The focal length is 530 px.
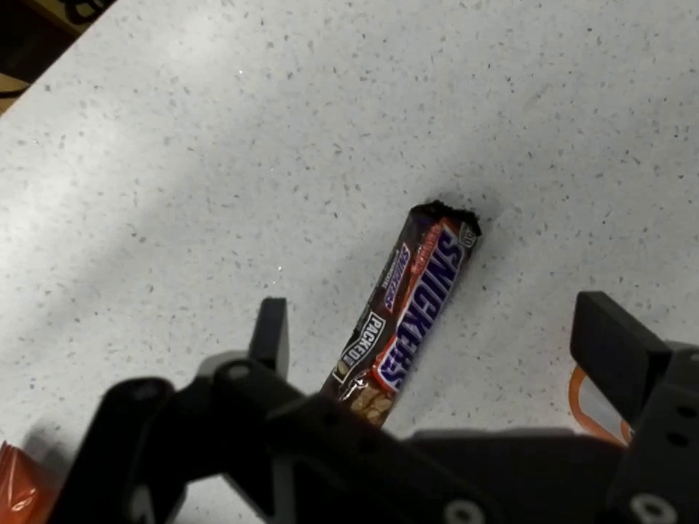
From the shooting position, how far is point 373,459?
83mm

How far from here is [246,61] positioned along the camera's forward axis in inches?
9.42

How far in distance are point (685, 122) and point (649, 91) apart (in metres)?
0.03

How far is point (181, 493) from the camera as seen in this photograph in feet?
0.36

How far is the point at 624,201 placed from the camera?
28.0 centimetres

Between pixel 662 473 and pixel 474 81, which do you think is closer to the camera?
pixel 662 473

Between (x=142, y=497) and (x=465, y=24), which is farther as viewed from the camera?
(x=465, y=24)

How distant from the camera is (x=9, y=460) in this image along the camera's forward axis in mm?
235

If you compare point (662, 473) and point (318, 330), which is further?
point (318, 330)

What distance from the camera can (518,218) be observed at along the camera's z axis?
0.27m

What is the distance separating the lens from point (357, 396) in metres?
0.24

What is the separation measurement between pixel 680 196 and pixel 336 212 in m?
0.18

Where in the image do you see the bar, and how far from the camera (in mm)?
(404,310), 236 mm

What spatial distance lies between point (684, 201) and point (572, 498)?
256 millimetres

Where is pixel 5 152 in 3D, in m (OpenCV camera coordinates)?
(-0.151, -0.048, 0.229)

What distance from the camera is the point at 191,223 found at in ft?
0.81

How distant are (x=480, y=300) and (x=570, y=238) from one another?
5.7 cm

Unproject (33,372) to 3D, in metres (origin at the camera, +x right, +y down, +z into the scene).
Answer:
(-0.149, 0.052, 0.246)
